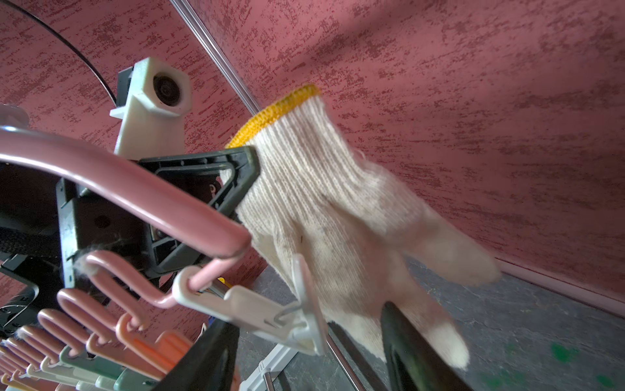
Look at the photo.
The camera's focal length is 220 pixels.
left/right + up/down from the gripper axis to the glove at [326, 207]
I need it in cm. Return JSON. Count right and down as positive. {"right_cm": 0.8, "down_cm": -3.2}
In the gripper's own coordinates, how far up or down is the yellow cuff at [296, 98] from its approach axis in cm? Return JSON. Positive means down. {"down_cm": -7.8}
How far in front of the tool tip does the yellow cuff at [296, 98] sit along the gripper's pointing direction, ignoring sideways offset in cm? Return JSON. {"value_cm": 4.8}
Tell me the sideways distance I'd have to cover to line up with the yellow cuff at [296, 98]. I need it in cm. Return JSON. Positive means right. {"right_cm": -0.7}
